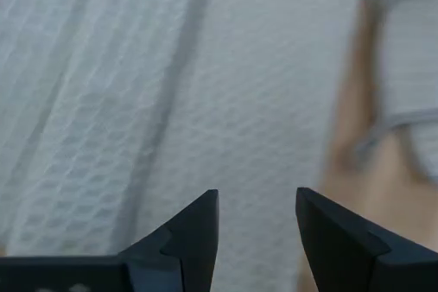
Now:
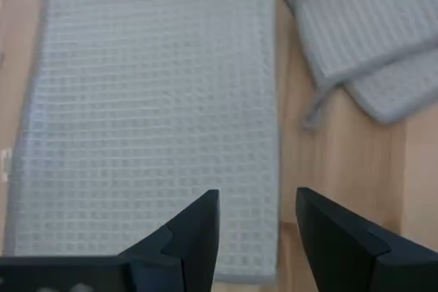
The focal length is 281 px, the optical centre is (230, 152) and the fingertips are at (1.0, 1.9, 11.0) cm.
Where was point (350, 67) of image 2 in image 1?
[419, 111]
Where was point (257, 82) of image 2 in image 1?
[320, 95]
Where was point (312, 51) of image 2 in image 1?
[384, 78]
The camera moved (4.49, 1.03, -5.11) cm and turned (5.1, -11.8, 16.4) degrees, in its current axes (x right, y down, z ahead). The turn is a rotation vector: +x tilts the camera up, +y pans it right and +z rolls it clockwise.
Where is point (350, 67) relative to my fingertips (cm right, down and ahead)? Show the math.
In image 1: (419, 111)
Lens distortion: small
Corrected for the turn = (419, 111) rotated by (-5.1, 11.8, -16.4) degrees = (492, 62)
Parallax in x = 492 − 350 = 142 px
Pixels from centre = 492 − 230 = 262 px
Depth = (focal length × move right − pixels from centre × move ahead) ÷ parallax = (281 × 4.49 − 262 × (-5.11)) ÷ 142 = (1261.69 − (-1338.82)) ÷ 142 = 2600.51 ÷ 142 = 18.3 cm
Right of the camera = (x − centre x) × depth ÷ focal length = (350 − 230) × 18.3 ÷ 281 = 7.8 cm
Down from the camera = (y − centre y) × depth ÷ focal length = (67 − 152) × 18.3 ÷ 281 = -5.5 cm
From the fingertips = (right, down, depth) − fingertips = (7.8, -5.5, 18.3) − (1.0, 1.9, 11.0) = (6.8, -7.4, 7.3) cm
Is that point where the fingertips would close? no
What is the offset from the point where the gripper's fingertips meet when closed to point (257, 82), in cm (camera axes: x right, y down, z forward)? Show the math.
In image 1: (320, 95)
Lens distortion: small
Corrected for the turn = (320, 95) rotated by (-5.1, 11.8, -16.4) degrees = (368, 84)
Parallax in x = 368 − 257 = 111 px
Pixels from centre = 368 − 230 = 138 px
Depth = (focal length × move right − pixels from centre × move ahead) ÷ parallax = (281 × 4.49 − 138 × (-5.11)) ÷ 111 = (1261.69 − (-705.18)) ÷ 111 = 1966.87 ÷ 111 = 17.7 cm
Right of the camera = (x − centre x) × depth ÷ focal length = (257 − 230) × 17.7 ÷ 281 = 1.7 cm
Down from the camera = (y − centre y) × depth ÷ focal length = (82 − 152) × 17.7 ÷ 281 = -4.4 cm
From the fingertips = (right, down, depth) − fingertips = (1.7, -4.4, 17.7) − (1.0, 1.9, 11.0) = (0.7, -6.3, 6.7) cm
Is that point where the fingertips would close? no
